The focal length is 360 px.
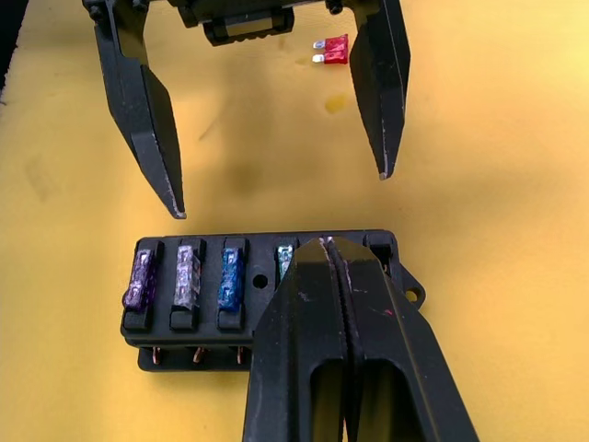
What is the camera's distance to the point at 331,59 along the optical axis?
0.183 metres

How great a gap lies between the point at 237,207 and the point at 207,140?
4.2 centimetres

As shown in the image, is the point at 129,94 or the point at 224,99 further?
the point at 224,99

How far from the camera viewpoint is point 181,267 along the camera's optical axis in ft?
0.368

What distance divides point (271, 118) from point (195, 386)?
0.120 metres

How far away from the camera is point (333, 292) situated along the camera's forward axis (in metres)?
0.069

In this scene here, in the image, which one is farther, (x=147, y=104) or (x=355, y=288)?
(x=147, y=104)

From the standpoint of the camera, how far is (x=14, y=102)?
0.199m

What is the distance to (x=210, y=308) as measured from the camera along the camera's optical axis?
0.365 ft

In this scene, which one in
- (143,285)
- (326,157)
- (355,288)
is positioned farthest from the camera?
(326,157)

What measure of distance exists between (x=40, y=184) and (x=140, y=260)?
0.097m

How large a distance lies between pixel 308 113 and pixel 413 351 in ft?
0.444

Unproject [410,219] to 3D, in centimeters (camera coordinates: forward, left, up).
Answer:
(14.2, -4.7, 0.0)

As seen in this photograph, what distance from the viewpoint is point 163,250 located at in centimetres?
12.0

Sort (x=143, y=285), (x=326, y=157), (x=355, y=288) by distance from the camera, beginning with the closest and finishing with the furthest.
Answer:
1. (x=355, y=288)
2. (x=143, y=285)
3. (x=326, y=157)

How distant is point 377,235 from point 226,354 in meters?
0.065

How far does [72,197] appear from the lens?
0.539ft

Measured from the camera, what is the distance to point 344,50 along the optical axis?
0.183 metres

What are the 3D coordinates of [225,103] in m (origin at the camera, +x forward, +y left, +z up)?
(0.181, 0.034, 0.059)

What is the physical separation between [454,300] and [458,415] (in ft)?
0.263

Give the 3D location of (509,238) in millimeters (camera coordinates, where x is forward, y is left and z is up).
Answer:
(136, -83, -7)

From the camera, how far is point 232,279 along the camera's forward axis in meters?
0.111

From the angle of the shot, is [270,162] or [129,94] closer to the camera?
[129,94]
